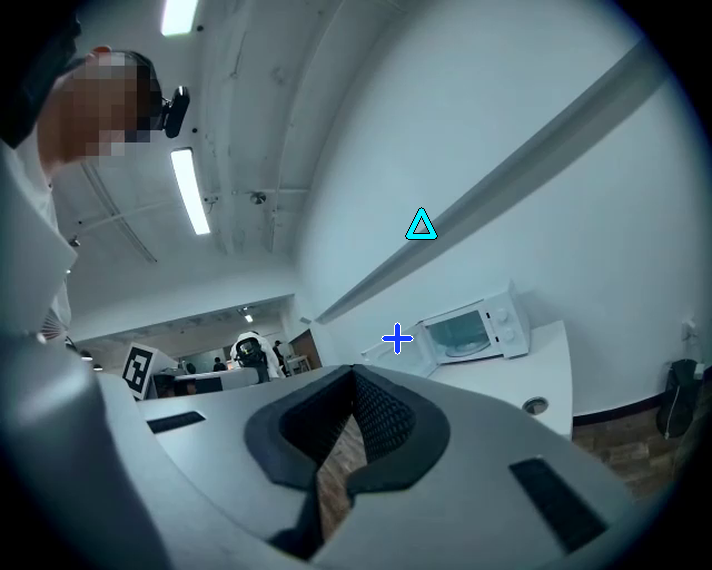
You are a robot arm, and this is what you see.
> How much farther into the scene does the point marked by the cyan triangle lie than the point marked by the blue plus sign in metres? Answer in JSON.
{"value_m": 0.20}
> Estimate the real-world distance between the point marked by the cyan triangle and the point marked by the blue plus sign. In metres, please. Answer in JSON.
{"value_m": 0.66}
